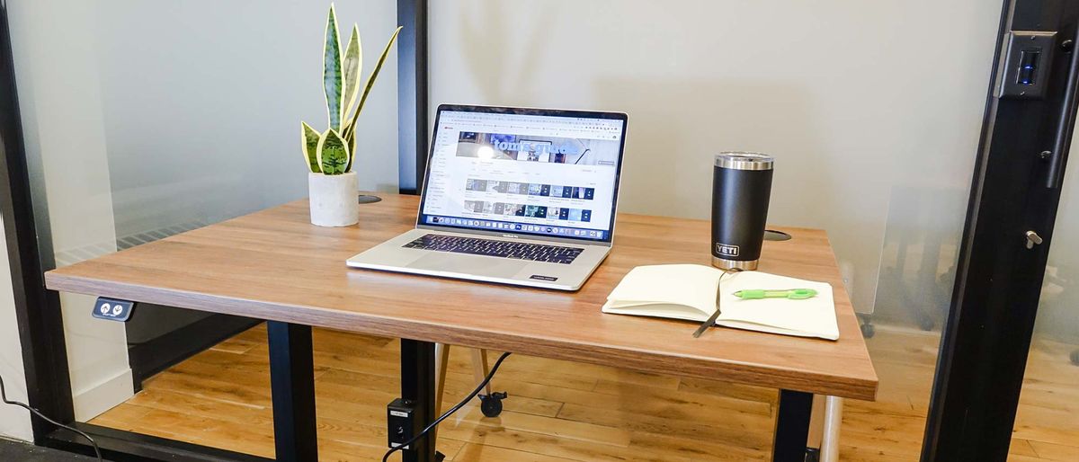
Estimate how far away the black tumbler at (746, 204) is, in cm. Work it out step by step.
Edges: (744, 152), (737, 270)
Real size across the line of sight ≈ 17.5 cm
Apparent size = √((744 - 737)² + (270 - 152)²) = 118 px
Focal length ≈ 730 px
Distance = focal length × real size / apparent size = 730 × 17.5 / 118 = 108.3 cm
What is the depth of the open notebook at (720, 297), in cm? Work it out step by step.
Edges: (607, 295), (838, 323)
Real size across the line of sight ≈ 28.9 cm
Apparent size = √((838 - 607)² + (323 - 295)²) = 233 px
Distance = focal length × real size / apparent size = 730 × 28.9 / 233 = 90.5 cm
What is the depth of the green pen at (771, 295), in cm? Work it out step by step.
Edges: (734, 294), (817, 294)
Real size across the line of sight ≈ 10.7 cm
Apparent size = 817 - 734 = 83 px
Distance = focal length × real size / apparent size = 730 × 10.7 / 83 = 94.1 cm
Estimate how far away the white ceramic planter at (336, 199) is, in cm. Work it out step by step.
Edges: (333, 175), (333, 227)
Real size across the line of sight ≈ 9.6 cm
Apparent size = 227 - 175 = 52 px
Distance = focal length × real size / apparent size = 730 × 9.6 / 52 = 134.8 cm
